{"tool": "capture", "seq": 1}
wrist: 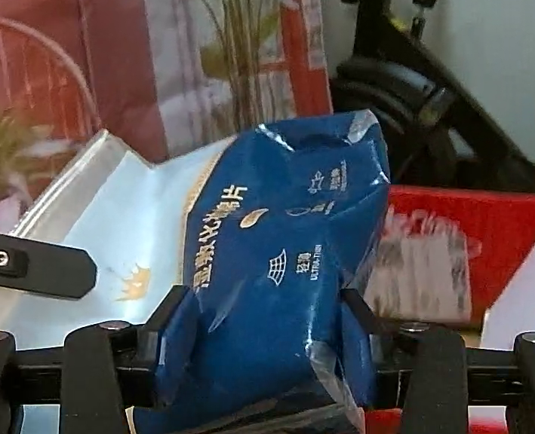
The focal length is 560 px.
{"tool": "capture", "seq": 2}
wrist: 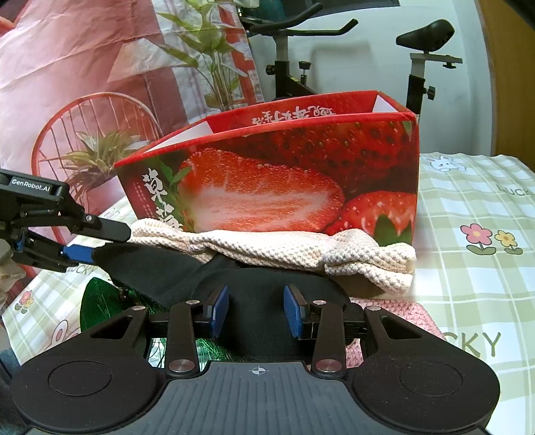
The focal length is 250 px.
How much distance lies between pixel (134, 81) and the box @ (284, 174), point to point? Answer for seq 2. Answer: 26.2 inches
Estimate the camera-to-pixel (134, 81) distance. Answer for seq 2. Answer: 22.2 inches
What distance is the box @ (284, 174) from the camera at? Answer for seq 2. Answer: 7.4 inches
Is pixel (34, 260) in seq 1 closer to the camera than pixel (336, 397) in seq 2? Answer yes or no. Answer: no
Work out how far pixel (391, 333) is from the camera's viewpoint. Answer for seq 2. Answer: 2.9 inches
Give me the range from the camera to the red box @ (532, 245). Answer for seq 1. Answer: 15.3 inches
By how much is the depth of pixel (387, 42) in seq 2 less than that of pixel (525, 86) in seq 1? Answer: 16.3 inches
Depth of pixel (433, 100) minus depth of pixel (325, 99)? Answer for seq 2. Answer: 18.6 inches
